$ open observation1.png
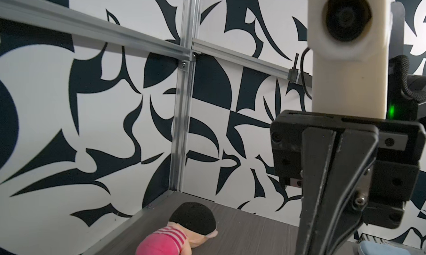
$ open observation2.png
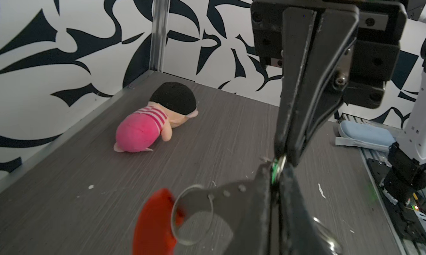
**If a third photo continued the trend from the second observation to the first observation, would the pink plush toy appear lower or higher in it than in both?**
lower

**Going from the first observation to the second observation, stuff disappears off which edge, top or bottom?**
top

